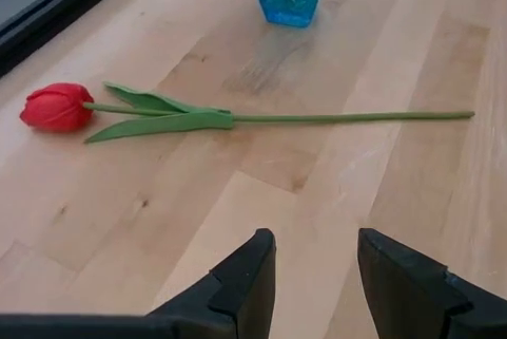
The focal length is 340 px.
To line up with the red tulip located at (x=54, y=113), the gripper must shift left.
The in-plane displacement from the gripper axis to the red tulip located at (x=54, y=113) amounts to 0.167 meters left and 0.026 meters up.
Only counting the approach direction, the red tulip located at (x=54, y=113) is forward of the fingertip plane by 0.135 meters.
